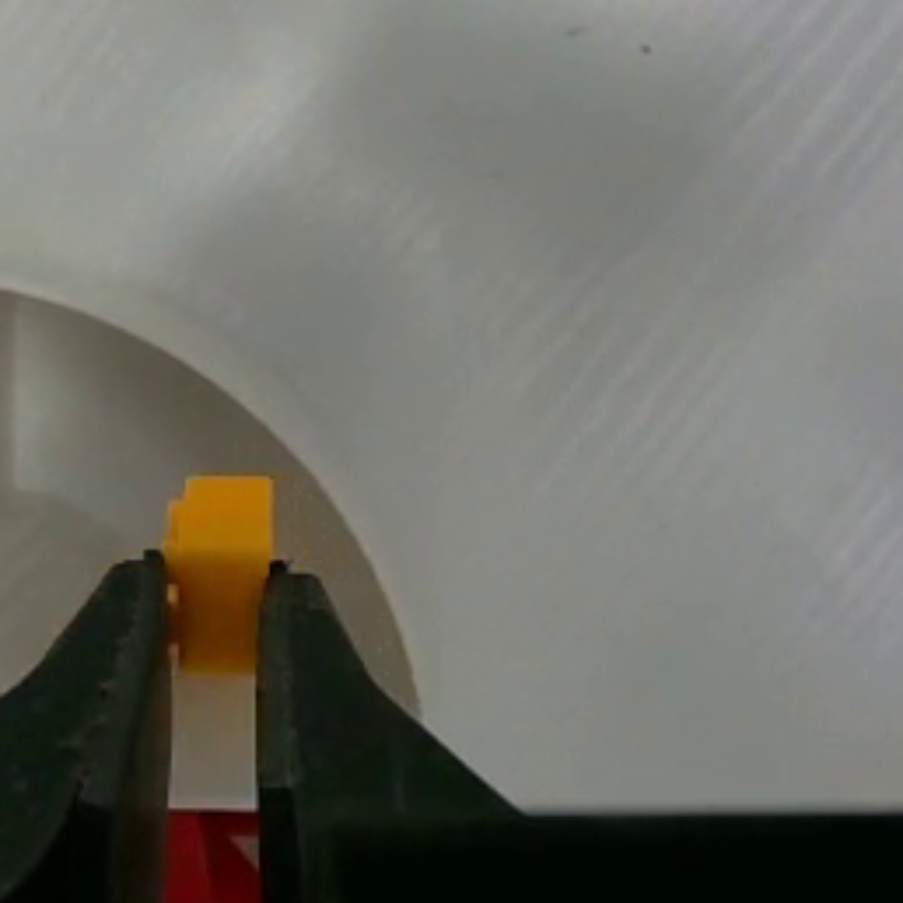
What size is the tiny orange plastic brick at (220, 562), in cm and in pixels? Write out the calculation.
Real size ≈ 2.1 cm
Edge pixels: (220, 477), (220, 673)
Size in pixels = 673 - 477 = 196 px
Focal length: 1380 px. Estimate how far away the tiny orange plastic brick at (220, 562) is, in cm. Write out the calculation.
Distance from the camera = focal length × real size / size in pixels = 1380 × 2.1 / 196 = 14.8 cm
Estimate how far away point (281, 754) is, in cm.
9.2
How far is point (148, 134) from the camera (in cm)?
27.2
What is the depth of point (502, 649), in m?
0.284
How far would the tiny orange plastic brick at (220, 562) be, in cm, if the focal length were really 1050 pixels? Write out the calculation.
Distance from the camera = focal length × real size / size in pixels = 1050 × 2.1 / 196 = 11.2 cm
